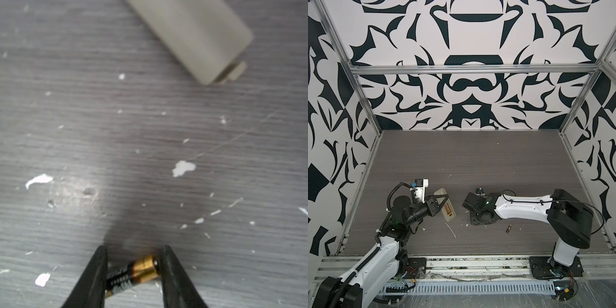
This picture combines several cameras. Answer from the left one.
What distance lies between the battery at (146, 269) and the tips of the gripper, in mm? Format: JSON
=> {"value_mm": 10}
